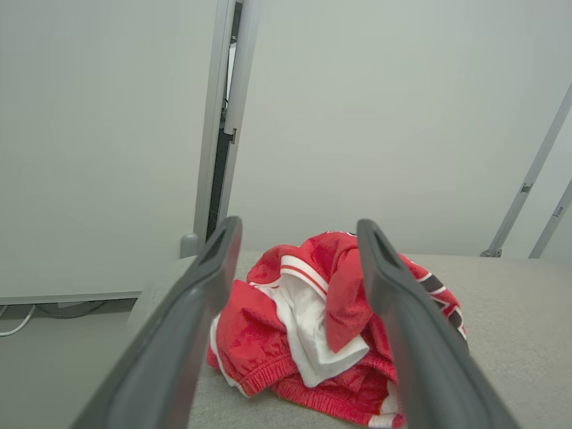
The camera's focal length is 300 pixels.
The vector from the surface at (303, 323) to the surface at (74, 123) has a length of 57 centimeters.
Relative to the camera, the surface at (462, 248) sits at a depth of 112 centimeters.
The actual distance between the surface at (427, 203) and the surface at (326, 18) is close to 63 centimeters.
